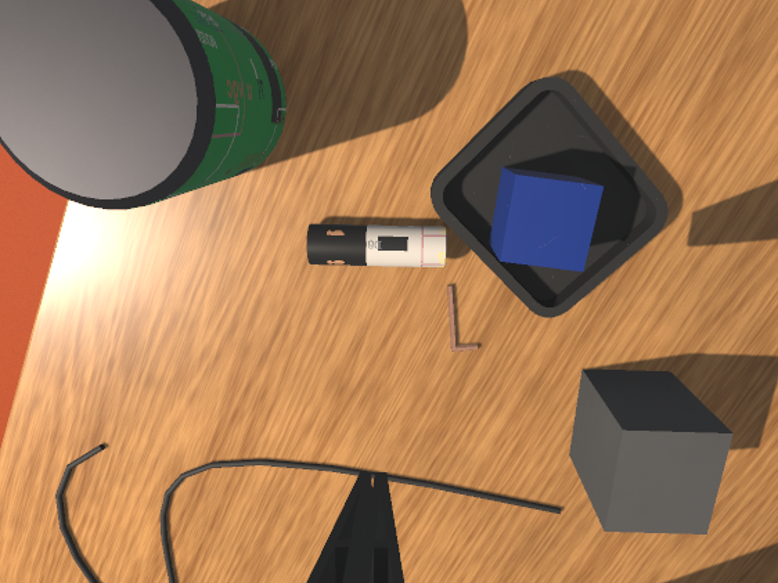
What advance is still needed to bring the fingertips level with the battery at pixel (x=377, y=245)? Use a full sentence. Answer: Counting only the direction the gripper points, the battery at pixel (x=377, y=245) is ahead of the jaw tips by 15.4 cm.
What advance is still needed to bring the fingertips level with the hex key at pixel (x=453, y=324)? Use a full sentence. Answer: Counting only the direction the gripper points, the hex key at pixel (x=453, y=324) is ahead of the jaw tips by 17.2 cm.
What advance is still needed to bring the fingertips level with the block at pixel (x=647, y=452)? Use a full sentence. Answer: Counting only the direction the gripper points, the block at pixel (x=647, y=452) is ahead of the jaw tips by 11.0 cm.
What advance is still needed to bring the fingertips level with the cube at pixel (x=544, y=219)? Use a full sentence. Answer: Counting only the direction the gripper points, the cube at pixel (x=544, y=219) is ahead of the jaw tips by 13.3 cm.
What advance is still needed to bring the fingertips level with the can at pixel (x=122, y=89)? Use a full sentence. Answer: Counting only the direction the gripper points, the can at pixel (x=122, y=89) is ahead of the jaw tips by 6.3 cm.
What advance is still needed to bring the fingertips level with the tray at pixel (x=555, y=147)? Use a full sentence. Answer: Counting only the direction the gripper points, the tray at pixel (x=555, y=147) is ahead of the jaw tips by 17.2 cm.
